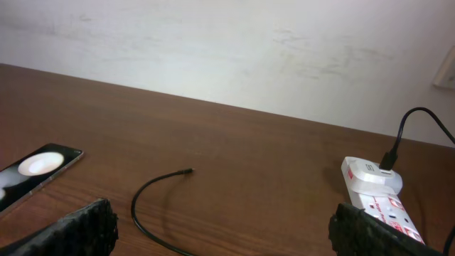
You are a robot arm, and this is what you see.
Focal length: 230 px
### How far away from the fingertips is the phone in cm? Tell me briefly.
The phone lies roughly 36.5 cm from the fingertips.

